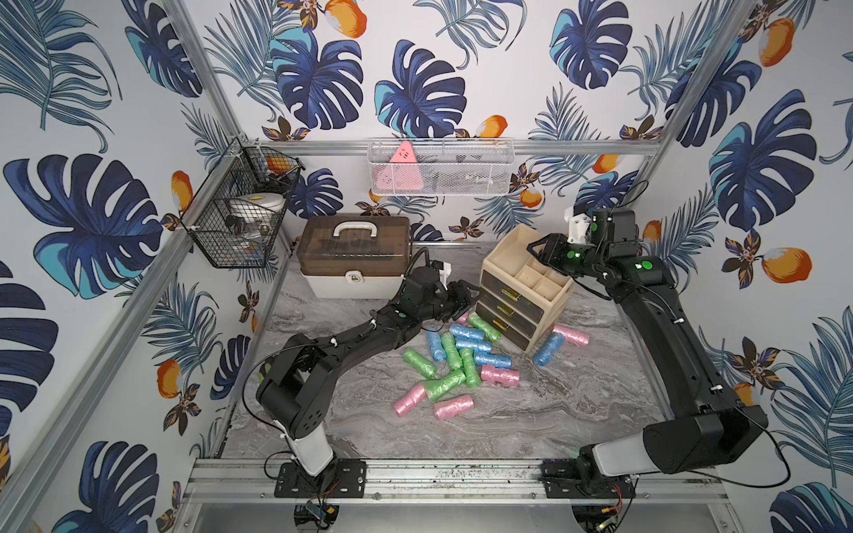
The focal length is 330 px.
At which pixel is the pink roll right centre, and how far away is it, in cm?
(507, 378), 88.7 cm
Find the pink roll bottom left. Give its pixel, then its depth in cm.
(418, 391), 87.5 cm
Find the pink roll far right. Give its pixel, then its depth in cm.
(575, 337), 96.7 cm
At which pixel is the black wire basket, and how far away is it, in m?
(238, 214), 0.820 m
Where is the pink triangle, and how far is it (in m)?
(403, 175), 0.910 m
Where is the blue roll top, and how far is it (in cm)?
(458, 332), 96.8 cm
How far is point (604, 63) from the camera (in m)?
0.807
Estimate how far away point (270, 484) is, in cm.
74.6
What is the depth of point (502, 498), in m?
0.749
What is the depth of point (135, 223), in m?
0.619
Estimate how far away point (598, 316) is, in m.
1.044
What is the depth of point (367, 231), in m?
0.978
